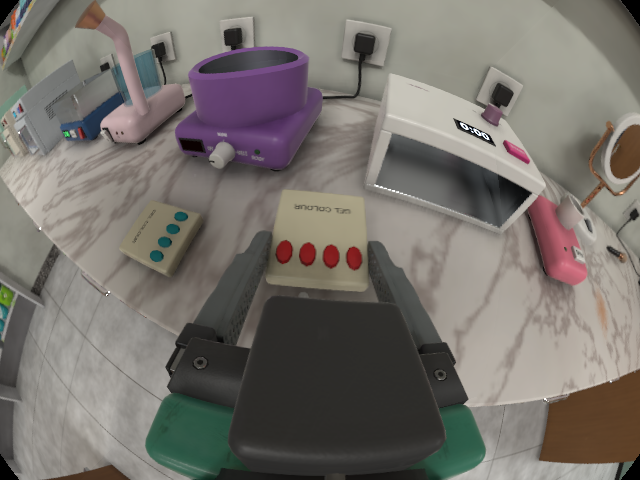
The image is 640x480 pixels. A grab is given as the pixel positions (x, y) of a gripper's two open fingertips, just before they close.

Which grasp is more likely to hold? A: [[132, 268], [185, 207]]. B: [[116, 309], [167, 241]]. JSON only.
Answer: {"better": "A", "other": "finger_hits_object"}

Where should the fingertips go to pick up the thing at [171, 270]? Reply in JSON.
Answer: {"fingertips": [[141, 273], [180, 205]]}

